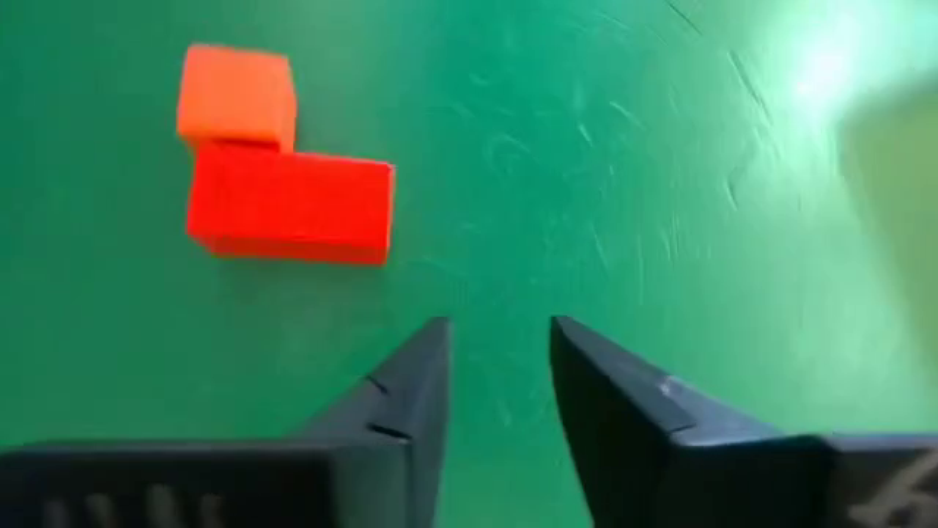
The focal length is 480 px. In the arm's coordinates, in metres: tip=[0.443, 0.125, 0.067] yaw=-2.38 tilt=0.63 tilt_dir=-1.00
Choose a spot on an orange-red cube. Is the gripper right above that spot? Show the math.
Orange-red cube: pixel (236, 94)
Where the gripper would land: (471, 358)
Gap right in the image: about -0.077 m
Gap up in the image: about 0.073 m
Image right, in the arm's axes = (cos(yaw), sin(yaw)) = (cos(-2.38), sin(-2.38)) = (-0.724, -0.690)
Image up, in the arm's axes = (-sin(yaw), cos(yaw)) = (0.690, -0.724)
Move = gap right * image right + gap up * image up = -0.077 * (-0.724, -0.690) + 0.073 * (0.690, -0.724) = (0.106, 0.000) m
Goal = tip + move = (0.443, 0.125) + (0.106, 0.000) = (0.549, 0.125) m
Distance to move = sqrt(0.106^2 + 0.000^2) = 0.106 m
Lined up (within 0.02 m)? 0.106 >= 0.02, so no
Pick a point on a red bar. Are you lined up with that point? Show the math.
Red bar: pixel (290, 207)
Where the gripper would land: (471, 358)
Gap right in the image: about -0.058 m
Gap up in the image: about 0.040 m
Image right, in the arm's axes = (cos(yaw), sin(yaw)) = (cos(-2.38), sin(-2.38)) = (-0.724, -0.690)
Image up, in the arm's axes = (-sin(yaw), cos(yaw)) = (0.690, -0.724)
Move = gap right * image right + gap up * image up = -0.058 * (-0.724, -0.690) + 0.040 * (0.690, -0.724) = (0.070, 0.011) m
Goal = tip + move = (0.443, 0.125) + (0.070, 0.011) = (0.513, 0.136) m
Distance to move = sqrt(0.070^2 + 0.011^2) = 0.071 m
Lined up (within 0.02 m)? 0.071 >= 0.02, so no
